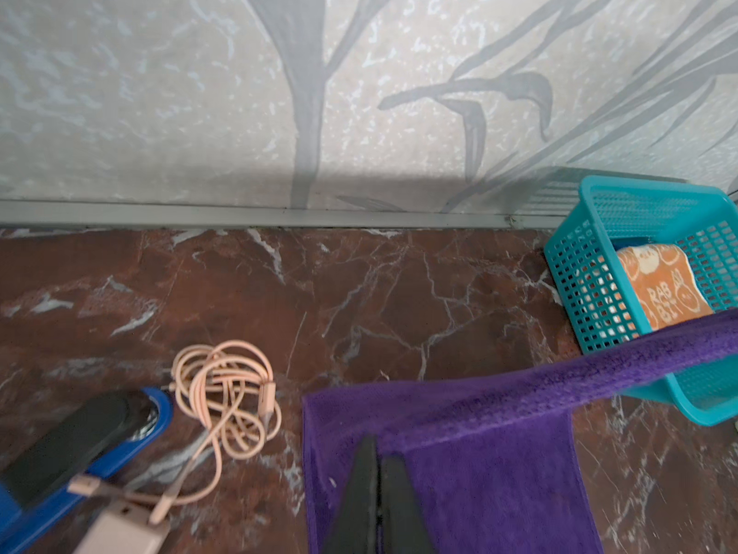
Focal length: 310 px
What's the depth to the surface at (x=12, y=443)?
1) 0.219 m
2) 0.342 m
1
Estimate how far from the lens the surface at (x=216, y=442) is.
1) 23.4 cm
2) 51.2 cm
1
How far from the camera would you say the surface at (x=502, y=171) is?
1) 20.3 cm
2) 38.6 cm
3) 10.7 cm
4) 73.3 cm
2
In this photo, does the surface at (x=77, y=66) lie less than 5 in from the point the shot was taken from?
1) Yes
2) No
2
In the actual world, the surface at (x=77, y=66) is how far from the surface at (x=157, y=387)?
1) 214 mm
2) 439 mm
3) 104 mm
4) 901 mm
1
